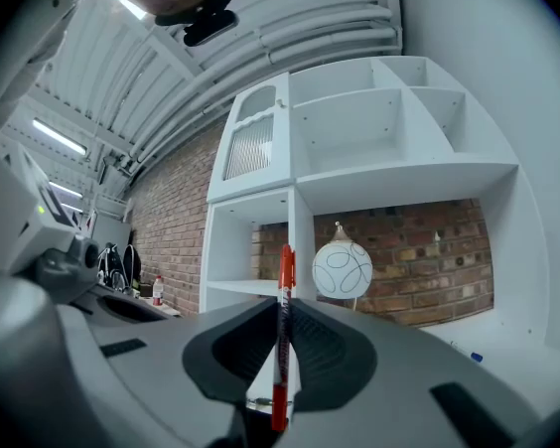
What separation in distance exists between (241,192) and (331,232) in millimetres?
381

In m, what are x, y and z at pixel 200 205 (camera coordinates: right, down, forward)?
(-0.583, -0.138, 1.024)

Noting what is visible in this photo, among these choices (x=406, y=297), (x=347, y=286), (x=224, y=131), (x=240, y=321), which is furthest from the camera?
(x=224, y=131)

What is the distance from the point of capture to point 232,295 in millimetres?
478

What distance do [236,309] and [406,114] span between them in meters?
0.660

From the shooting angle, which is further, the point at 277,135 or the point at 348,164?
the point at 348,164

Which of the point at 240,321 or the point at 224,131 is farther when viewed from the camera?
the point at 224,131

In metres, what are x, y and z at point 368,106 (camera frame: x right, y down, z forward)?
(0.310, -0.419, 0.402)

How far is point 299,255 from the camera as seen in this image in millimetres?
333

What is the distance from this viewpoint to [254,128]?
0.487 metres

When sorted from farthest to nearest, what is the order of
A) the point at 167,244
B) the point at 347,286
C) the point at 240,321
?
the point at 167,244 → the point at 347,286 → the point at 240,321

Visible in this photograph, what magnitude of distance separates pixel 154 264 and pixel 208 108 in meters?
1.602

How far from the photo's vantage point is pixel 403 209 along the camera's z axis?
483 mm

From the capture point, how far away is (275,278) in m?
0.636

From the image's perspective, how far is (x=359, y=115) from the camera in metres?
0.444

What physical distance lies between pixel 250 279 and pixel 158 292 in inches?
28.10

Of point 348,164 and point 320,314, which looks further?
point 348,164

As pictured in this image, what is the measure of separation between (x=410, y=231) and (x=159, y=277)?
1374 mm

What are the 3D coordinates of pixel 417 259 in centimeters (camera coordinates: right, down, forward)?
(50.1, 13.0, 41.9)

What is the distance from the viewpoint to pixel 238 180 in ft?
1.392

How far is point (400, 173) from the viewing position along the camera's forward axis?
28.2 centimetres

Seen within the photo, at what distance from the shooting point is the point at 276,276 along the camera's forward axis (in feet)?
2.088

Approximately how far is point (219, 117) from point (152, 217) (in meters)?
1.321
